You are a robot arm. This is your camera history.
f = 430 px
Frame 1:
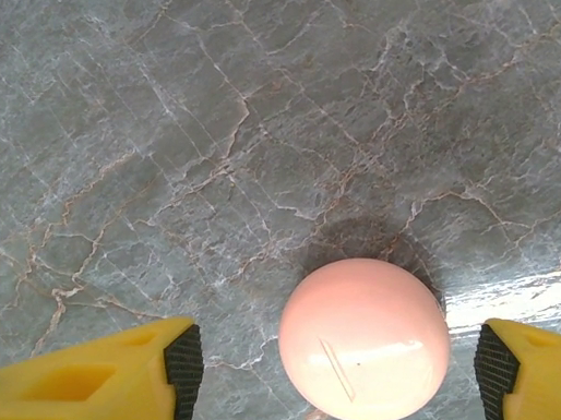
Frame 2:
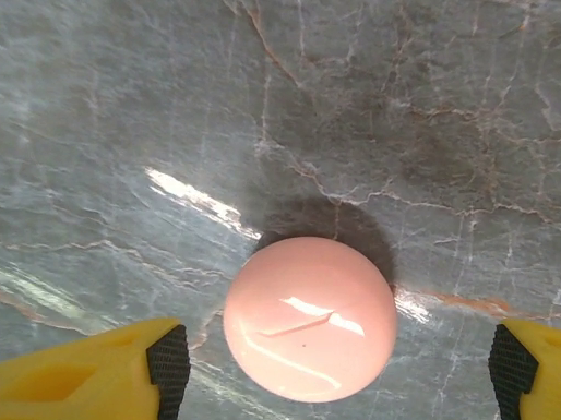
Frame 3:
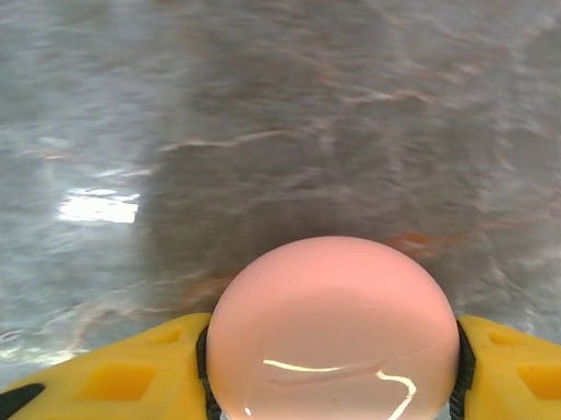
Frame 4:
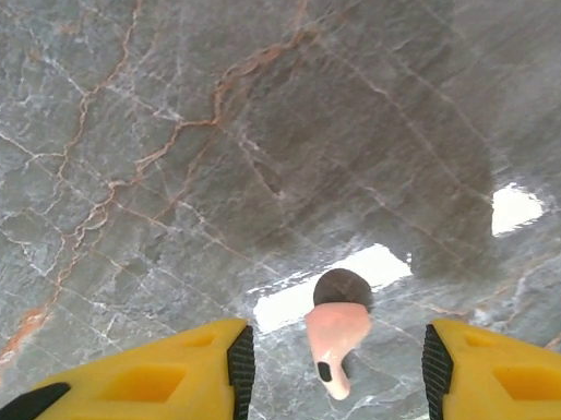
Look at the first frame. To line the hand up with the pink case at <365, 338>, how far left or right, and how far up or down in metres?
right 0.007; down 0.015

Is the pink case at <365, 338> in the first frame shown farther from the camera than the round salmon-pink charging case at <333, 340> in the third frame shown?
Yes.

